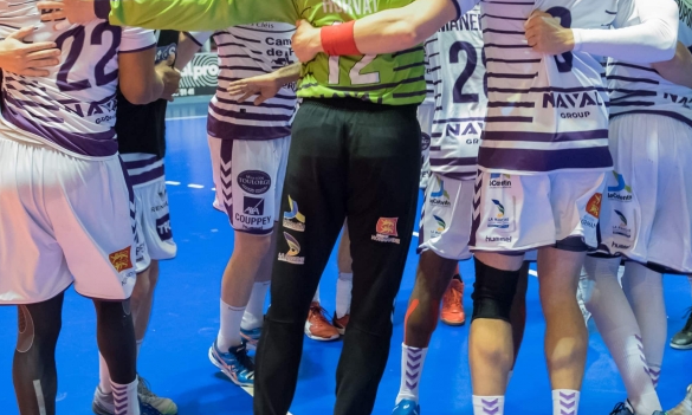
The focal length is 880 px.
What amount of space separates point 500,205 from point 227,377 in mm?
2117

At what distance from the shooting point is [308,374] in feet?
15.6

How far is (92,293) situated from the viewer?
3522mm

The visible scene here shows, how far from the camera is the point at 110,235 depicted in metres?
3.50

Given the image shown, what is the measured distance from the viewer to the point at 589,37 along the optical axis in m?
3.07

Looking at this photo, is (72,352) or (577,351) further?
(72,352)

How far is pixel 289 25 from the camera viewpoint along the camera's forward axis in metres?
4.71

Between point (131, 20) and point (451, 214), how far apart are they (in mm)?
1688

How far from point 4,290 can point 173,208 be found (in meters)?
5.23

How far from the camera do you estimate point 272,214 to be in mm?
4688

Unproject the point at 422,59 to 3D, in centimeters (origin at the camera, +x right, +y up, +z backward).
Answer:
(29, 56, -329)

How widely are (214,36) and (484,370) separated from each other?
96.9 inches

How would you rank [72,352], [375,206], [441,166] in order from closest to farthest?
[375,206] < [441,166] < [72,352]

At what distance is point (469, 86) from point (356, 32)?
1.37m

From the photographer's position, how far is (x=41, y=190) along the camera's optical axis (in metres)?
3.35

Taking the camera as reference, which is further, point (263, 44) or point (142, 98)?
point (263, 44)

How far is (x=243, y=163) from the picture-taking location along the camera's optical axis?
4.63 m

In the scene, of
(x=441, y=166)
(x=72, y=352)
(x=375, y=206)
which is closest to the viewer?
(x=375, y=206)

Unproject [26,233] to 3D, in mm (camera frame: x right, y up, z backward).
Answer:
(-1175, -94, -3373)

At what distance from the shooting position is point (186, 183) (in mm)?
9719

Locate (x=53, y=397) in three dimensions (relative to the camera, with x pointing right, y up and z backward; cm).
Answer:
(-110, -72, -348)

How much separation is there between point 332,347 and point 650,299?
2.04 metres
